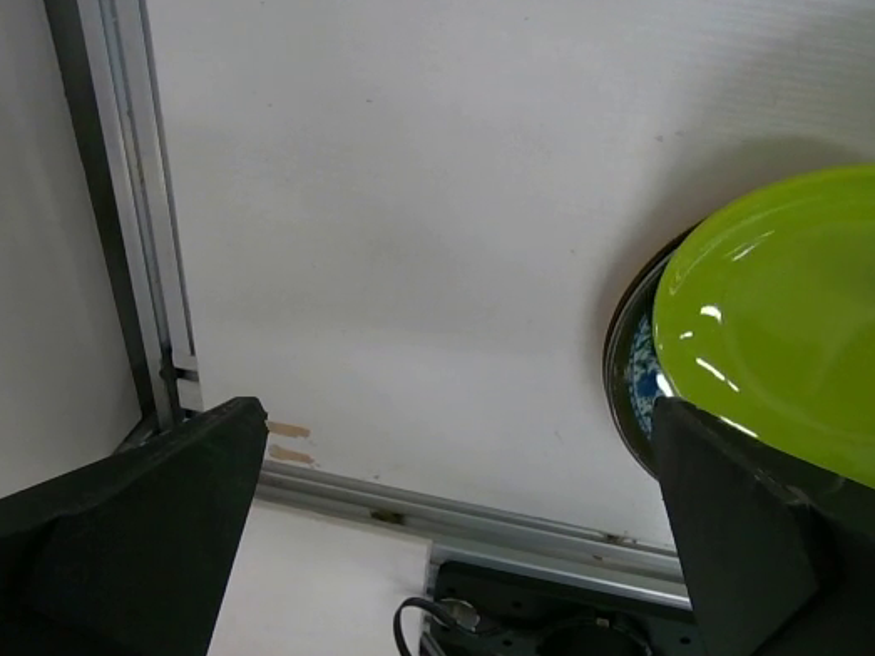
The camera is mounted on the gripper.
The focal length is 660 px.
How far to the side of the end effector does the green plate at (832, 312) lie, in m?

Estimate: 0.143 m right.

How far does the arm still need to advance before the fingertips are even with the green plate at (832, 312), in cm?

8.5 cm in the pointing direction.

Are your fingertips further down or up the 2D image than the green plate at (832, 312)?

In the 2D image, the fingertips appear further down.

